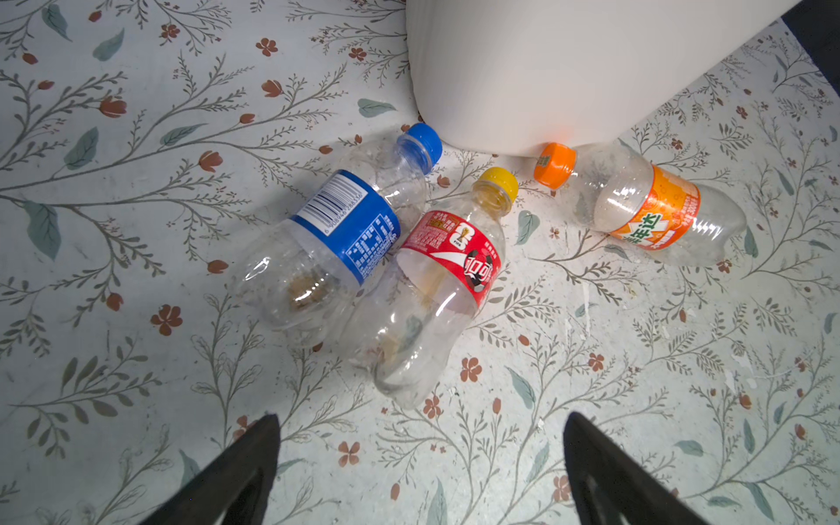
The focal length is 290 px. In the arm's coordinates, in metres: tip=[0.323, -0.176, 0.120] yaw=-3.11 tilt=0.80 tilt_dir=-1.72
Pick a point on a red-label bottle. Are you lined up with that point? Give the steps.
Red-label bottle: at (436, 291)
Going straight down, the gripper lands at: (388, 400)
Gap right in the picture ≈ 0.020 m
Gap up in the picture ≈ 0.055 m
Picture right, in the arm's axes = (cos(yaw), sin(yaw)) = (cos(-3.11), sin(-3.11)) = (-1.000, -0.032)
Picture up, in the arm's axes = (-sin(yaw), cos(yaw)) = (0.032, -1.000)
Move = gap right × picture right + gap up × picture up = 0.020 × (-1.000, -0.032) + 0.055 × (0.032, -1.000) = (-0.018, -0.056) m
Target = tip + move = (0.323, -0.176) + (-0.018, -0.056) = (0.305, -0.232) m
Distance to move = √((-0.018)² + (-0.056)²) = 0.059 m
Lined up (within 0.02 m)? 0.059 ≥ 0.02, so no
